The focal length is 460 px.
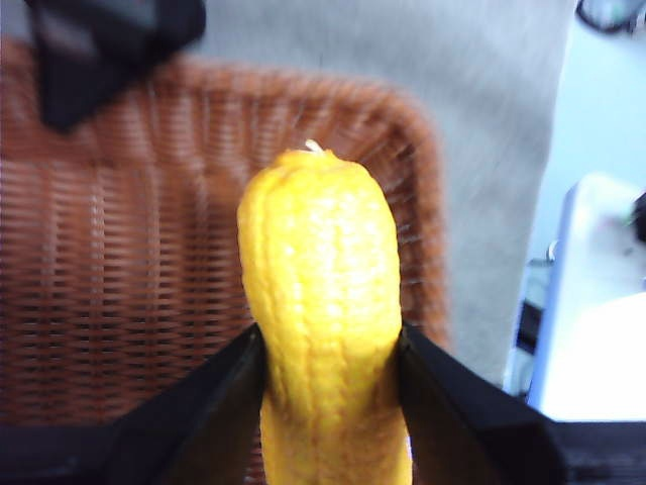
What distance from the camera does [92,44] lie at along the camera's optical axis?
208mm

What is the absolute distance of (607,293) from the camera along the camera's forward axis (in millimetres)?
391

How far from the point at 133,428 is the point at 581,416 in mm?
364

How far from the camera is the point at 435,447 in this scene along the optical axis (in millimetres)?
97

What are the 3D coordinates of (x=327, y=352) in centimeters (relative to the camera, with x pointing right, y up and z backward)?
(-0.1, -2.6, -11.0)

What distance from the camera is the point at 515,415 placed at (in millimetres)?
80

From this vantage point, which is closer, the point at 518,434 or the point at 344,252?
the point at 518,434

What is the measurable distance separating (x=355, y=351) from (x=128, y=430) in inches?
2.25

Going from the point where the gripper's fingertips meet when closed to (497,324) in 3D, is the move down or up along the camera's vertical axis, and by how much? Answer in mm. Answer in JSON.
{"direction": "down", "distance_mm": 37}

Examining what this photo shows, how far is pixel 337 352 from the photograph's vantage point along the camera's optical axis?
110 millimetres

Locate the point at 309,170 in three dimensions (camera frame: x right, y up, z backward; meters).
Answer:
(-0.005, 0.018, -0.113)

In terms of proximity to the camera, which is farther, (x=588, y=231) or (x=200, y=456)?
(x=588, y=231)

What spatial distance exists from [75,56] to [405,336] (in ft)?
0.654

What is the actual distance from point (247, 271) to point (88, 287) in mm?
189

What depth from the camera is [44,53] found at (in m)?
0.210

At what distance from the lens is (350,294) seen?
0.356 feet

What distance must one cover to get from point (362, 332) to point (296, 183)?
39 mm

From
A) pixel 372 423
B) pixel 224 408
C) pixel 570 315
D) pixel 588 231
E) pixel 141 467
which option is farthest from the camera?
pixel 588 231

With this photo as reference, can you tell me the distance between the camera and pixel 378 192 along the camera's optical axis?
0.384ft

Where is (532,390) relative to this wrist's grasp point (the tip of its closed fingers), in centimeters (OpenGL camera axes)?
(15.4, -8.6, -22.0)

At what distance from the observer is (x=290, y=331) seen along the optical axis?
0.110 metres

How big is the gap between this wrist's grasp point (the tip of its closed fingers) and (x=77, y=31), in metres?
0.179

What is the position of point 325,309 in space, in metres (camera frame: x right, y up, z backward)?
(-0.001, -0.016, -0.108)

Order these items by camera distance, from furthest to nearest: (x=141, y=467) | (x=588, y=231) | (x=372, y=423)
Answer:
(x=588, y=231)
(x=372, y=423)
(x=141, y=467)

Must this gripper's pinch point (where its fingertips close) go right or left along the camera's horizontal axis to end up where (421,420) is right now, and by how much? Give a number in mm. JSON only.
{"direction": "right", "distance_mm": 21}

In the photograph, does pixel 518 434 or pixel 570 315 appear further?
pixel 570 315

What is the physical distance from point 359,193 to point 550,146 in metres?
0.411
